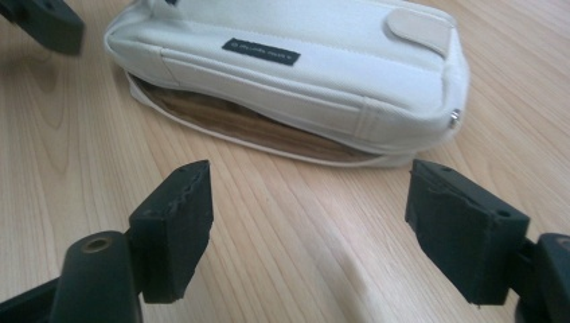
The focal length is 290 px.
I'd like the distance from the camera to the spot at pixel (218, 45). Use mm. 167 mm from the camera.
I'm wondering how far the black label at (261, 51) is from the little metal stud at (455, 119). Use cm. approx 10.8 cm
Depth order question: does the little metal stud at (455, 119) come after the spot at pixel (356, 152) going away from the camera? no
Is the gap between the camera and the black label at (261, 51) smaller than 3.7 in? no
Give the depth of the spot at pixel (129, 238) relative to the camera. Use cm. 6.6 cm from the camera.
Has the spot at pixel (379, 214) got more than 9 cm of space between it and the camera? yes
